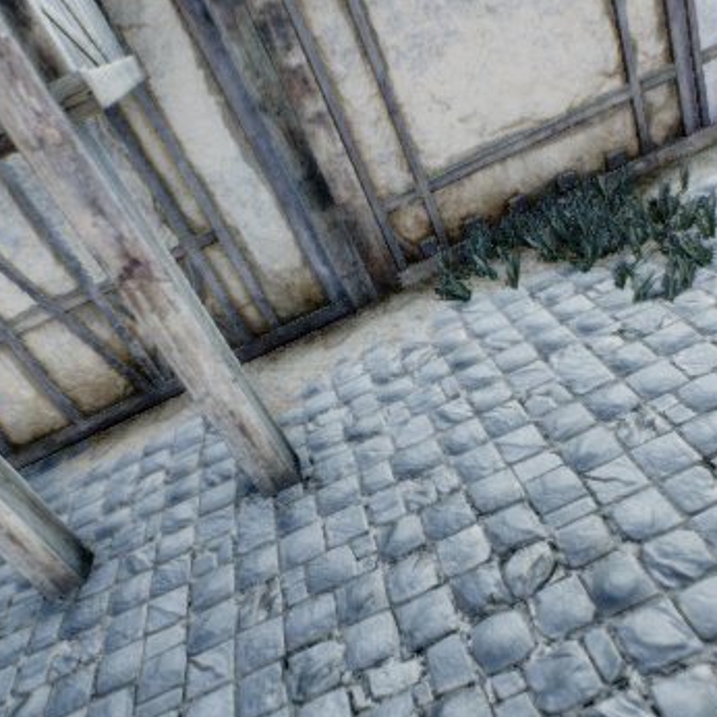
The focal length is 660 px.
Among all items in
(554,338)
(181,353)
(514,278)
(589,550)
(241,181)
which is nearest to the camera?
(589,550)

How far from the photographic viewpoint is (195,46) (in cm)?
451

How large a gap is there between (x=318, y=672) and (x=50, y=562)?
1.92 meters

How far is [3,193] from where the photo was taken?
186 inches

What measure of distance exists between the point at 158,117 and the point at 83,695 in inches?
138

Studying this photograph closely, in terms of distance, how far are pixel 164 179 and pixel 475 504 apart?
3.22 metres

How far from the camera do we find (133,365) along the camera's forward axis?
5.40 meters

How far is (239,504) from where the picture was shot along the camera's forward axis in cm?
393

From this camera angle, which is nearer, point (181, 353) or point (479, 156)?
point (181, 353)

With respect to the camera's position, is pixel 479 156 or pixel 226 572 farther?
pixel 479 156

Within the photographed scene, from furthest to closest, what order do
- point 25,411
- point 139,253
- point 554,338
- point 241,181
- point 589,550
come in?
point 25,411 > point 241,181 > point 554,338 > point 139,253 > point 589,550

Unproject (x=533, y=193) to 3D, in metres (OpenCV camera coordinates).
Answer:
(1.42, -1.31, 5.30)

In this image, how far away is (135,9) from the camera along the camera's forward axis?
14.4 ft

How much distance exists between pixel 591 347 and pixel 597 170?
2209mm

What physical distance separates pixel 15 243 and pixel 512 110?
3.70m

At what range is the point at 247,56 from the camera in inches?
179

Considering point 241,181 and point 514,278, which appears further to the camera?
point 241,181

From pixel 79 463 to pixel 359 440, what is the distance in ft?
8.36

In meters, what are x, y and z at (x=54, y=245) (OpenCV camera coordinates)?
(-2.10, -0.78, 4.89)

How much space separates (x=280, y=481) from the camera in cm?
382

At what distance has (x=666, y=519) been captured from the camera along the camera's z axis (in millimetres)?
2573

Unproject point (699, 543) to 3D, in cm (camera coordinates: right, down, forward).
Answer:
(132, 72, 242)

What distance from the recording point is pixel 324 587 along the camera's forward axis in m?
3.08
